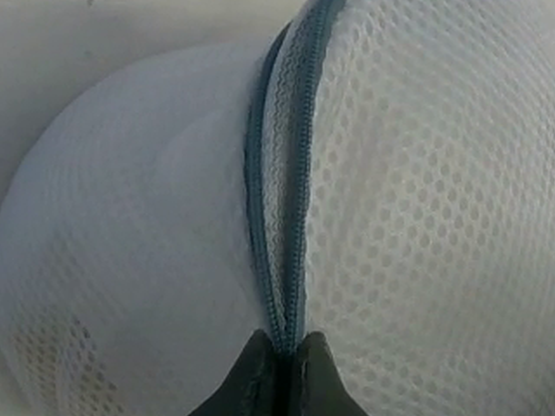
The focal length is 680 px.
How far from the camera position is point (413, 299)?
0.15 m

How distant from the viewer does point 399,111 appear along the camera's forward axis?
14.9 cm

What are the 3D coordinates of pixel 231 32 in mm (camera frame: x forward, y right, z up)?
(280, -19, 71)

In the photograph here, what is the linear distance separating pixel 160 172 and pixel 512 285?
0.297 feet

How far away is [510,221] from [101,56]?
6.11 inches

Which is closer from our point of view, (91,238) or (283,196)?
(283,196)

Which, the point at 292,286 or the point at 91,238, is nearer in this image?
the point at 292,286

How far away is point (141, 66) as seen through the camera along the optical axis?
23.5 cm

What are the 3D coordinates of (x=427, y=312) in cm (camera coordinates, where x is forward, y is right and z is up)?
(15.1, 3.4, -2.4)

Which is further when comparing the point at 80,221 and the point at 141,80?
the point at 141,80

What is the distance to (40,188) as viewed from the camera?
0.652 ft

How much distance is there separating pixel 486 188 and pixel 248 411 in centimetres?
8.9

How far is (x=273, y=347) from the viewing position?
13.2cm

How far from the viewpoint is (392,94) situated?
0.15 m

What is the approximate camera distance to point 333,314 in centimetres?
14.1

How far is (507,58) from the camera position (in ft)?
0.55

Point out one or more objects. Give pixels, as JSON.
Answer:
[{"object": "grey zipper band", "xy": [300, 120]}]
